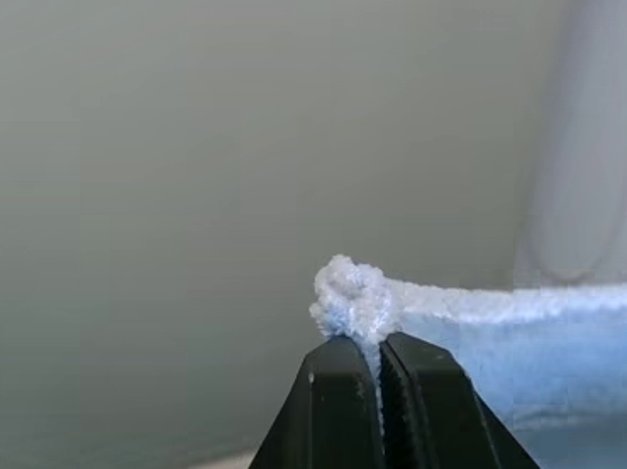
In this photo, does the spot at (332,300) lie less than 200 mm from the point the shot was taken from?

Yes.

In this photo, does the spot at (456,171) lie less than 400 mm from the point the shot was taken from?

No.

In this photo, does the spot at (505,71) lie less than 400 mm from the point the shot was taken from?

No.

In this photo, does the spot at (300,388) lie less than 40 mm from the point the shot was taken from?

No.

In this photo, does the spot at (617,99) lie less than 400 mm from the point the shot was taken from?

No.

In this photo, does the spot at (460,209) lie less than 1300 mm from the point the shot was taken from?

Yes.

